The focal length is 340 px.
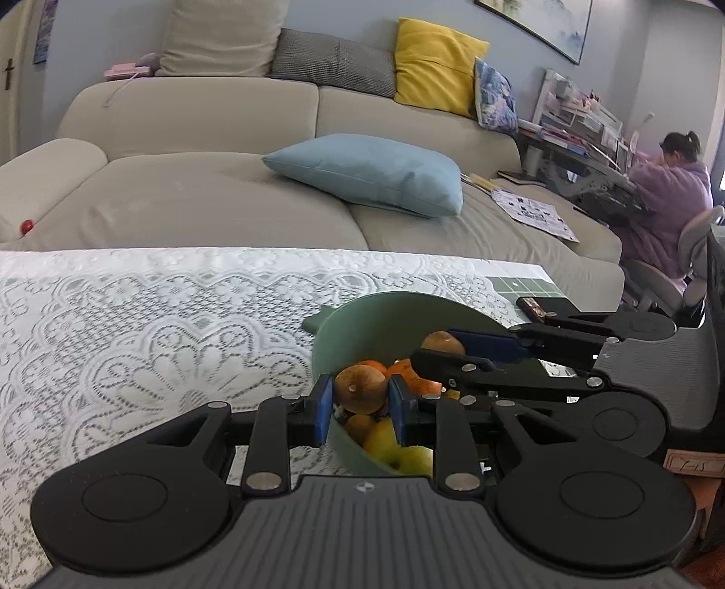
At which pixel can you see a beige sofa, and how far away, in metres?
(204, 181), 0.646 metres

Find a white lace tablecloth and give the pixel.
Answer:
(136, 340)

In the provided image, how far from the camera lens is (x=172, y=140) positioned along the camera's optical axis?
2.946 feet

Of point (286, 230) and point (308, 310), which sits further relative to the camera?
point (286, 230)

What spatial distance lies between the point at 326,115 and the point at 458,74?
24.36 inches

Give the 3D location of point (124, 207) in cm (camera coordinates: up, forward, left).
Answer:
(18.1, 50.5, 45.6)

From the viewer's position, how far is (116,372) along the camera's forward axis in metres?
0.248

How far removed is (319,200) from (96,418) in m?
0.595

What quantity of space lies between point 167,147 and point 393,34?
1.003 m

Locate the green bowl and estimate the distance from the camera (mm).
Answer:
(385,313), 303 mm

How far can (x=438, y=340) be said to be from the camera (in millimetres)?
196

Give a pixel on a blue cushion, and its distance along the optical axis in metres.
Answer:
(372,172), 0.679 metres

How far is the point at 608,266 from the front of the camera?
0.953 metres

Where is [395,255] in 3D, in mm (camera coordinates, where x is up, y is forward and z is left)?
(79, 561, -51)

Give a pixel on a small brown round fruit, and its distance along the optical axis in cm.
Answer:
(360, 388), 15.0 cm

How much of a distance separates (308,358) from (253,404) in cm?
7.9

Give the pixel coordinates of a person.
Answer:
[671, 190]

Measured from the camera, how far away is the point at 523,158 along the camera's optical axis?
146.6 cm

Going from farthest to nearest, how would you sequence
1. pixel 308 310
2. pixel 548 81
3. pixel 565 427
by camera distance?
1. pixel 548 81
2. pixel 308 310
3. pixel 565 427

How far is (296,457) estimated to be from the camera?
237 millimetres

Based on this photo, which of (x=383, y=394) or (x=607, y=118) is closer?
(x=383, y=394)

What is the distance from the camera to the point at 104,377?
238 mm

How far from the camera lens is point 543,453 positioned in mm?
62
